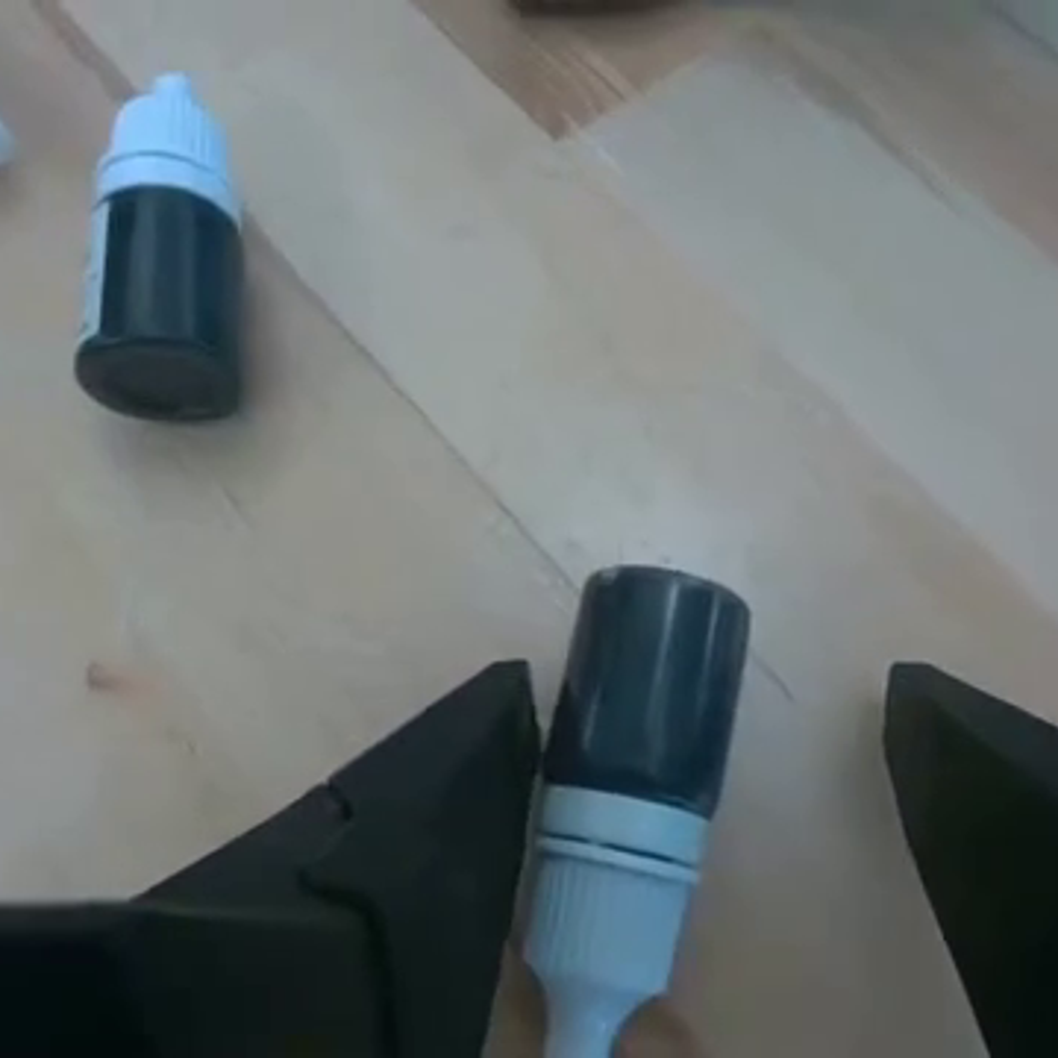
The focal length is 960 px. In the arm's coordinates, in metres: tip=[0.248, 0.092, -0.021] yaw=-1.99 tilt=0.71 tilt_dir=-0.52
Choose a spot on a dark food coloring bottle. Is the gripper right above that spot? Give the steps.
Dark food coloring bottle: pixel (160, 327)
Going straight down, the gripper lands at: (708, 697)
Error right in the image: about -0.063 m
Error up in the image: about 0.038 m
Image right, in the arm's axes = (cos(yaw), sin(yaw)) = (cos(-1.99), sin(-1.99)) = (-0.407, -0.913)
Image up, in the arm's axes = (-sin(yaw), cos(yaw)) = (0.913, -0.407)
Move = error right * image right + error up * image up = -0.063 * (-0.407, -0.913) + 0.038 * (0.913, -0.407) = (0.060, 0.042) m
New position = tip + move = (0.248, 0.092) + (0.060, 0.042) = (0.308, 0.134) m
Distance to move = sqrt(0.060^2 + 0.042^2) = 0.073 m
Lined up (within 0.02 m)? 0.073 >= 0.02, so no
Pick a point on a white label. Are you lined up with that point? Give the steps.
White label: pixel (95, 251)
Going straight down, the gripper lands at: (708, 697)
Error right in the image: about -0.072 m
Error up in the image: about 0.049 m
Image right, in the arm's axes = (cos(yaw), sin(yaw)) = (cos(-1.99), sin(-1.99)) = (-0.407, -0.913)
Image up, in the arm's axes = (-sin(yaw), cos(yaw)) = (0.913, -0.407)
Move = error right * image right + error up * image up = -0.072 * (-0.407, -0.913) + 0.049 * (0.913, -0.407) = (0.074, 0.046) m
New position = tip + move = (0.248, 0.092) + (0.074, 0.046) = (0.322, 0.138) m
Distance to move = sqrt(0.074^2 + 0.046^2) = 0.087 m
Lined up (within 0.02 m)? 0.087 >= 0.02, so no
